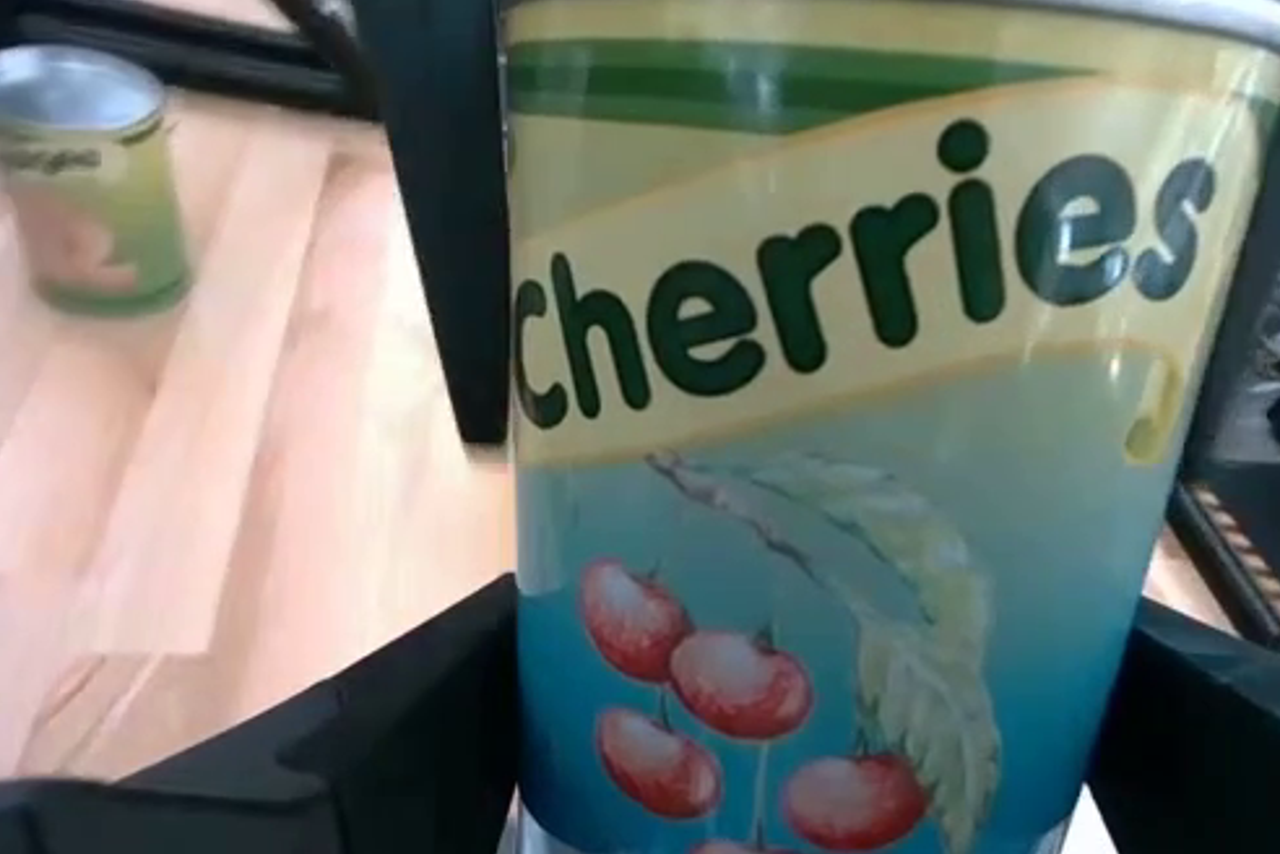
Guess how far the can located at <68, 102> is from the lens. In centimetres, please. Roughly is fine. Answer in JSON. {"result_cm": 35}
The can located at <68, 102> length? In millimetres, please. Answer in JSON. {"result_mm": 115}
